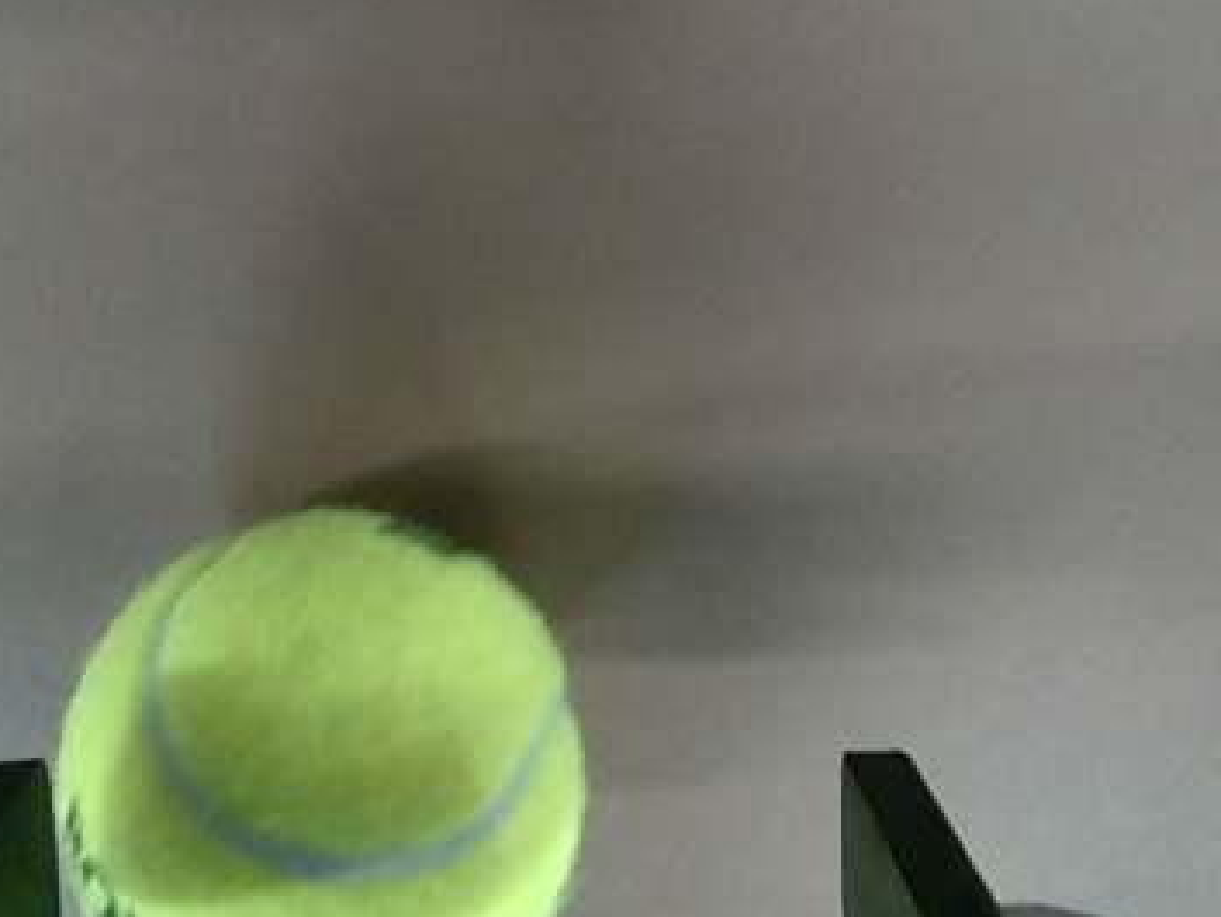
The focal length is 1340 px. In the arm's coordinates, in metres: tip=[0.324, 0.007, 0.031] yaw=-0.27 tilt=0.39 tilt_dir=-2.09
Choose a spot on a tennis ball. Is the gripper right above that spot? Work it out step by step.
Tennis ball: pixel (316, 780)
Spot straight below the gripper: (449, 780)
Gap right in the image ~ -0.013 m
Gap up in the image ~ 0.012 m
Image right, in the arm's axes = (cos(yaw), sin(yaw)) = (cos(-0.27), sin(-0.27)) = (0.964, -0.267)
Image up, in the arm's axes = (-sin(yaw), cos(yaw)) = (0.267, 0.964)
Move = gap right * image right + gap up * image up = -0.013 * (0.964, -0.267) + 0.012 * (0.267, 0.964) = (-0.009, 0.015) m
New position = tip + move = (0.324, 0.007) + (-0.009, 0.015) = (0.315, 0.022) m
Distance to move = sqrt((-0.009)**2 + 0.015**2) = 0.017 m
Lined up (within 0.02 m)? 0.017 < 0.02, so yes
